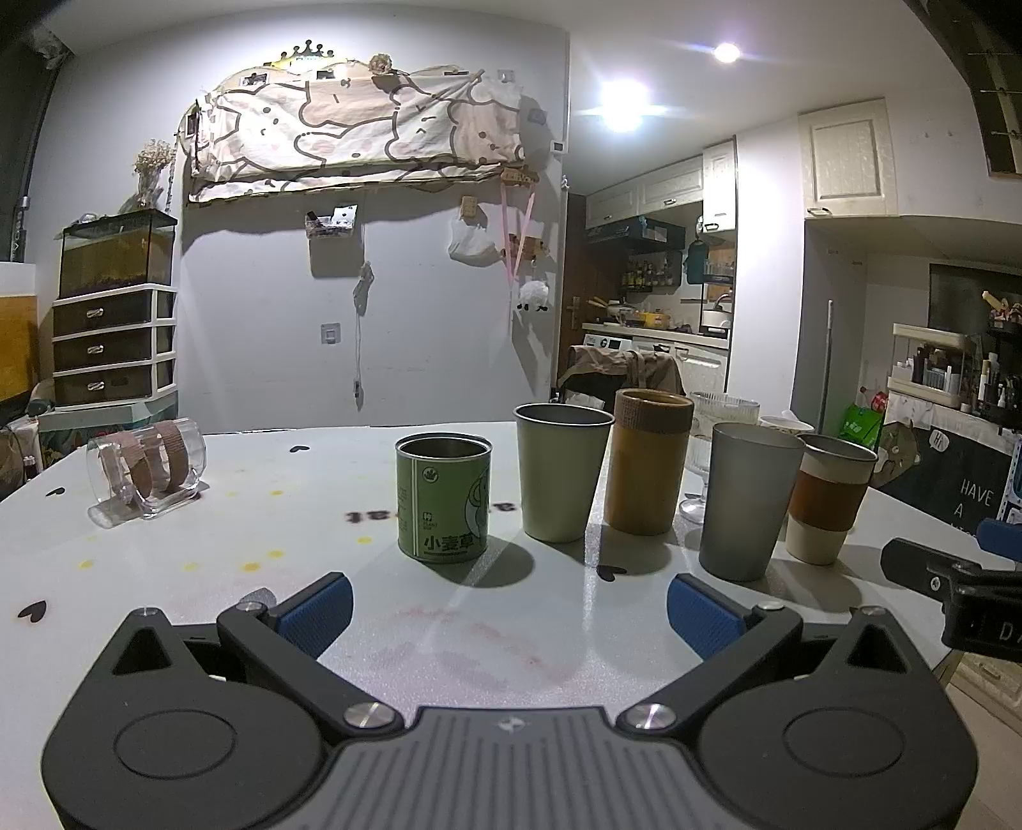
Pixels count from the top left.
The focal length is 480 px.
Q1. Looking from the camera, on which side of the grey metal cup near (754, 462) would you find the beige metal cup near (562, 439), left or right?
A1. Left

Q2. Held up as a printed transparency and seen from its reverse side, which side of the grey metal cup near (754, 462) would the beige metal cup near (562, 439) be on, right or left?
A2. Right

